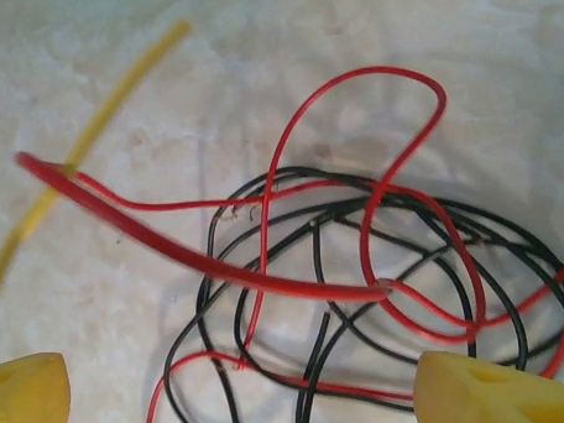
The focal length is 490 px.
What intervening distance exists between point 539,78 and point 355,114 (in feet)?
0.276

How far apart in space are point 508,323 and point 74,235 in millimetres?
263

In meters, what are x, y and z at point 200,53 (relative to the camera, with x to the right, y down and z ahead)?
(-0.053, -0.102, 0.309)

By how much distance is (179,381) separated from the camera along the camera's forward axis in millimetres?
269

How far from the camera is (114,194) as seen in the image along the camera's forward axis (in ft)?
1.033

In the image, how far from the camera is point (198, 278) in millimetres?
277

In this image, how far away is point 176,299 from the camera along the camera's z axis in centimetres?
28.0

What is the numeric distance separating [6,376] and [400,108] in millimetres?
216

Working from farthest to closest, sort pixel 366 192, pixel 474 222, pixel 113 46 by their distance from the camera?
pixel 113 46 > pixel 366 192 > pixel 474 222

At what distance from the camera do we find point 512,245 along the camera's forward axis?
0.694 ft

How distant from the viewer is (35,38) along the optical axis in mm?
387

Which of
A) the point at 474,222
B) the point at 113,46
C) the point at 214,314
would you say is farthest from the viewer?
the point at 113,46

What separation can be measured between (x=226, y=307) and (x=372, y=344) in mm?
82

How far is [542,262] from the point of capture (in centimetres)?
21.1

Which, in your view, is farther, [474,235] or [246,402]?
[246,402]

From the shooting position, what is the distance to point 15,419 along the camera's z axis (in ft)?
0.230

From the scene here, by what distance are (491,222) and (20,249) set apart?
0.310 m

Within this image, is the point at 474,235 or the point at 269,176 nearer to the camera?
the point at 474,235

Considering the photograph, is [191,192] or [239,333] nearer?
[239,333]

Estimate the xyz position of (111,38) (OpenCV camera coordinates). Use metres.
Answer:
(-0.127, -0.129, 0.347)

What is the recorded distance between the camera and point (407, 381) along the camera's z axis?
0.223 meters

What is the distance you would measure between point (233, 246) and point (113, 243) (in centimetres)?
9.0

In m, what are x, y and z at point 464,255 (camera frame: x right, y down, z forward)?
(0.077, 0.018, 0.215)
